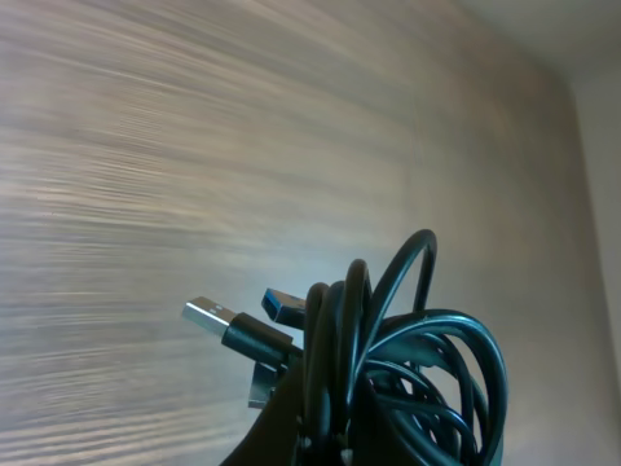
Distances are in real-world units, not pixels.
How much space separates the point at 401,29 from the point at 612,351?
699 millimetres

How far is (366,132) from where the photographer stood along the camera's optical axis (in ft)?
1.45

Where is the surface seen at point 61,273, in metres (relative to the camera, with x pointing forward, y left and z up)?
(0.258, 0.150, -0.025)

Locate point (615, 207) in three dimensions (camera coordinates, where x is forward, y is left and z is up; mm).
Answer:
(782, -591, 49)

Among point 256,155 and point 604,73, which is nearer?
point 256,155

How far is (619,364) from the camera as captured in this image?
2.500 feet

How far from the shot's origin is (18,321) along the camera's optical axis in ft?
0.80

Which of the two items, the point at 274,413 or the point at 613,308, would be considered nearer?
the point at 274,413

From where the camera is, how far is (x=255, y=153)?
0.35 meters

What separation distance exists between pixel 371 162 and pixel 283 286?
17.2 centimetres

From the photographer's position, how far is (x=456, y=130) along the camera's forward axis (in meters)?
0.55

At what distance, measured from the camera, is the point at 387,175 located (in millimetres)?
452

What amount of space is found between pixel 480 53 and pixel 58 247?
2.031 feet

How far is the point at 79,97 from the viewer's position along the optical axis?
0.28m

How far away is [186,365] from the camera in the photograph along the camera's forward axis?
29.3 centimetres

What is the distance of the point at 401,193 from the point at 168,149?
25.5 cm

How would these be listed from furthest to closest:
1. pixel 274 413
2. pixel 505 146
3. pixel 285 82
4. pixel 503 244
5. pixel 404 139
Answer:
pixel 505 146
pixel 503 244
pixel 404 139
pixel 285 82
pixel 274 413
